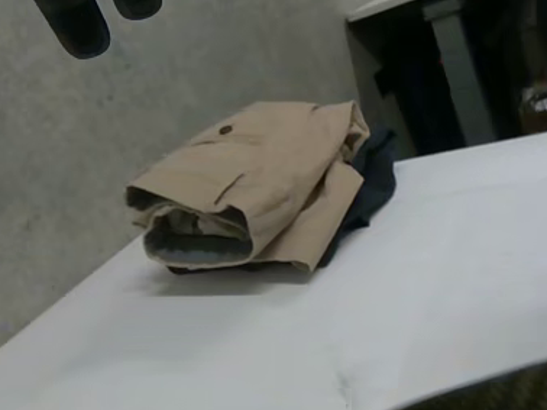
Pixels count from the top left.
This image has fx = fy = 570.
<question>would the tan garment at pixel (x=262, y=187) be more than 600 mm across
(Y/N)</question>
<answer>N.</answer>
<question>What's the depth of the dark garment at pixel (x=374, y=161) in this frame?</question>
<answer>651 mm.</answer>
